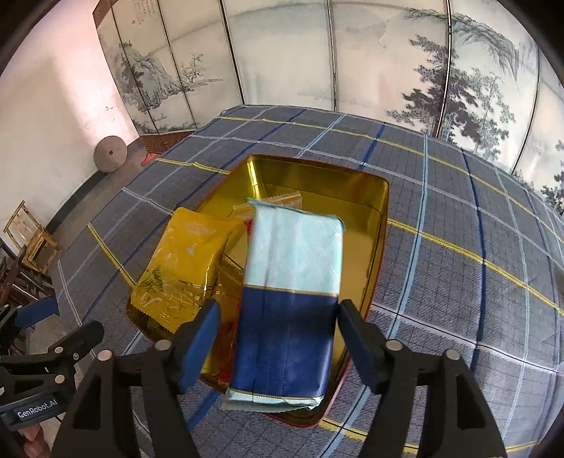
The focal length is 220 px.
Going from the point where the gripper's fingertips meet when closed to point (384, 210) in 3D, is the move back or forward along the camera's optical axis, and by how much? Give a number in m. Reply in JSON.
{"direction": "forward", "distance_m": 0.065}

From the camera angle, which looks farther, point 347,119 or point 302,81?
point 302,81

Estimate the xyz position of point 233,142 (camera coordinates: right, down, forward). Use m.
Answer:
(-0.091, -0.207, 0.402)

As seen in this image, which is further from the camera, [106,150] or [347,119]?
[106,150]

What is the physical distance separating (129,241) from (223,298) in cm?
22.6

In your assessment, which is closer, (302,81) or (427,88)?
(427,88)

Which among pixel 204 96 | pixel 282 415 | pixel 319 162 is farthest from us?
pixel 204 96

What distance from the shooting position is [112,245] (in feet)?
0.877

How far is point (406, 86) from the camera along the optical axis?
58.1 centimetres

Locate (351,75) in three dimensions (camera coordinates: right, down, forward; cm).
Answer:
(31.6, -72.2, 68.5)

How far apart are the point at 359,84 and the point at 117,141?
105.46 inches

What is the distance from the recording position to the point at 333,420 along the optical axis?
12.1 centimetres

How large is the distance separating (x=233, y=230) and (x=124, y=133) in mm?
3115

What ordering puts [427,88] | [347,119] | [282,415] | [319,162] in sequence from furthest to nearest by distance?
[427,88] → [347,119] → [319,162] → [282,415]

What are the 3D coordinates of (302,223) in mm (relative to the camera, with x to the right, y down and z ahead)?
(13, -11, 119)

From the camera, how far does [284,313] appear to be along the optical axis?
105 mm

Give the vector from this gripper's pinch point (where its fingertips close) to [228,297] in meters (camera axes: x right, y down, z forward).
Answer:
(-0.034, -0.001, 0.009)

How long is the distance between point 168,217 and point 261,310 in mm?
243

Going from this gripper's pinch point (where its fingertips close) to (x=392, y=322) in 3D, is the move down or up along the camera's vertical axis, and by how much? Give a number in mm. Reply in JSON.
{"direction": "down", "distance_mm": 33}

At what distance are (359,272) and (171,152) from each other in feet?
1.523

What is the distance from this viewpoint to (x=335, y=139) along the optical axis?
14.41 inches

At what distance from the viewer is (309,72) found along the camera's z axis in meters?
0.753

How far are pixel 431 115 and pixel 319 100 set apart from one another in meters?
0.525

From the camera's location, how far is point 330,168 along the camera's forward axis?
230 millimetres

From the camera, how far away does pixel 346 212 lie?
246 millimetres

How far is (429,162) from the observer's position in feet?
0.997

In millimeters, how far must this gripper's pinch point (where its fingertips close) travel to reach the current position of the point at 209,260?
54
